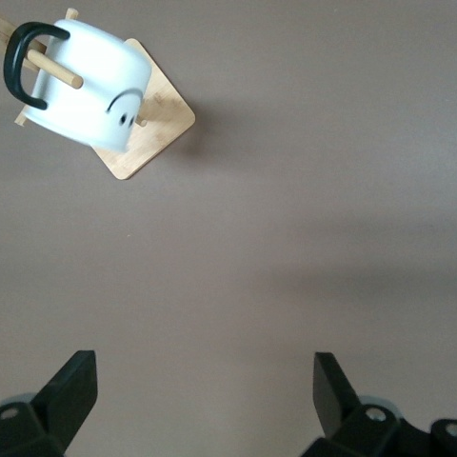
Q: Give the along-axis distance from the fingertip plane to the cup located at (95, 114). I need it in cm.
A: That'd be 15.5cm.
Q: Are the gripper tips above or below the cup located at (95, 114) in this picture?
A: In the picture, the gripper tips are below the cup located at (95, 114).
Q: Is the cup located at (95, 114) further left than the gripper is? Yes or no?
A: Yes
